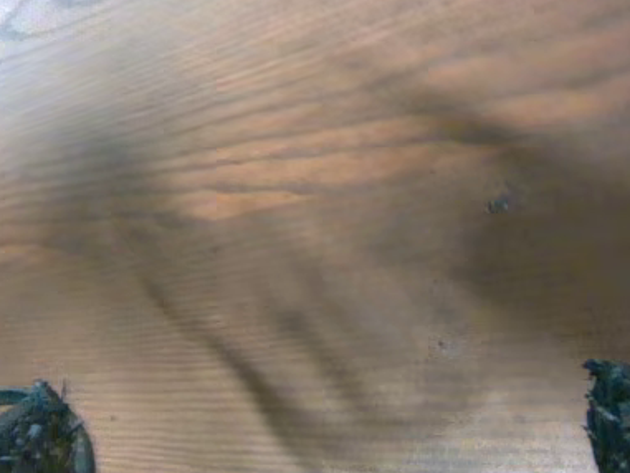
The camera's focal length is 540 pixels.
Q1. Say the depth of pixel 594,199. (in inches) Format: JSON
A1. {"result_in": 7.7}

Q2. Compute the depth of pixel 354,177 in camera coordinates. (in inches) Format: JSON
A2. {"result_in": 9.9}

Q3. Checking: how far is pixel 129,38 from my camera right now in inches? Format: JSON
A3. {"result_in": 15.2}

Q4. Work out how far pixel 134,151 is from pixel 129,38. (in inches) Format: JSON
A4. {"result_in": 4.0}

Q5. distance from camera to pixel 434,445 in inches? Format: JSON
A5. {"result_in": 7.8}

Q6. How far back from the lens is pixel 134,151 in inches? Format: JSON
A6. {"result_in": 13.5}

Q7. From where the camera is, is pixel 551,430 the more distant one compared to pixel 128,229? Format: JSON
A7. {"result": false}

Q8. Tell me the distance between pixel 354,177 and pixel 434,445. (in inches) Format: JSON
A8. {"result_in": 4.7}

